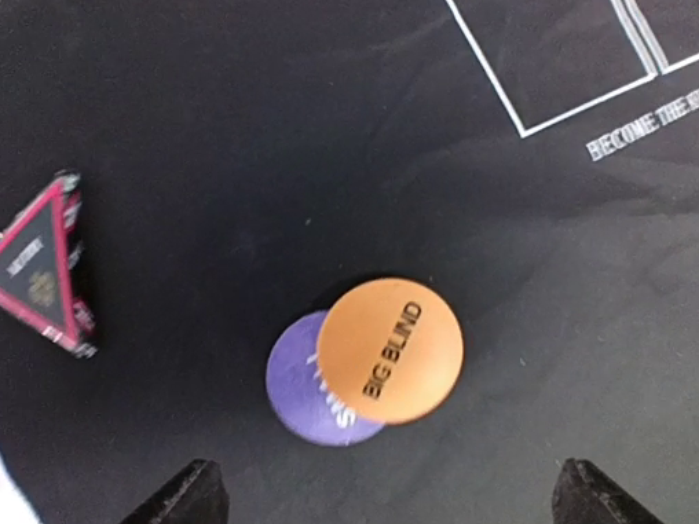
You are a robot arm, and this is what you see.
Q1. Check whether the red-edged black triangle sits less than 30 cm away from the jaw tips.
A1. yep

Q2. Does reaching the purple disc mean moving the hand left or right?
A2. left

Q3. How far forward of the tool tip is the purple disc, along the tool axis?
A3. 5.3 cm

